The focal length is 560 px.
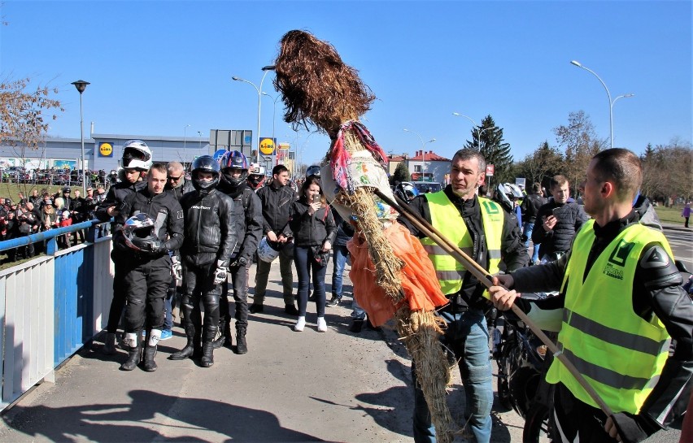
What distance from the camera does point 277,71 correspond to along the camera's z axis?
3307 mm

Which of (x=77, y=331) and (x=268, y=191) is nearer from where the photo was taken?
(x=77, y=331)

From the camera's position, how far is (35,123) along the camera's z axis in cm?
1400

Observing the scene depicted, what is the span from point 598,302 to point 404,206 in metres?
1.21

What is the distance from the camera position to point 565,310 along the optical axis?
2.66 m

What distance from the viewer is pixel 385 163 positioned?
3.45m

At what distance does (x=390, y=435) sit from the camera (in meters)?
4.32

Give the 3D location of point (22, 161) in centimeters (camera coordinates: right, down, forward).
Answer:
(-973, -181, 1677)

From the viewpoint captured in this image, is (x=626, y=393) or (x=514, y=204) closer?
(x=626, y=393)

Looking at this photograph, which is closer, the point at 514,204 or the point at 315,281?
the point at 315,281

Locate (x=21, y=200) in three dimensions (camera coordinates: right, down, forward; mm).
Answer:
(-10295, -670, 17703)

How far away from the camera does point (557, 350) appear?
245cm

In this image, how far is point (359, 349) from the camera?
257 inches

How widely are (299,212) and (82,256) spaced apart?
2.84 metres

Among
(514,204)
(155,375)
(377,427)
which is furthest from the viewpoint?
(514,204)

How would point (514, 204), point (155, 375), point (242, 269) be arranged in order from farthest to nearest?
point (514, 204) > point (242, 269) > point (155, 375)

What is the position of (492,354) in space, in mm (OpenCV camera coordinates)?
(1366, 1248, 5227)

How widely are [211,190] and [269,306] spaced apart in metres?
3.19

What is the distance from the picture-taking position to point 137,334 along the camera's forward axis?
555 cm

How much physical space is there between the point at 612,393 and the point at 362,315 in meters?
5.21

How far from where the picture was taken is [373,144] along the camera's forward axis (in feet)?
11.0

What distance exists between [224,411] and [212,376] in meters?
0.86

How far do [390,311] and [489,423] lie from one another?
3.56ft
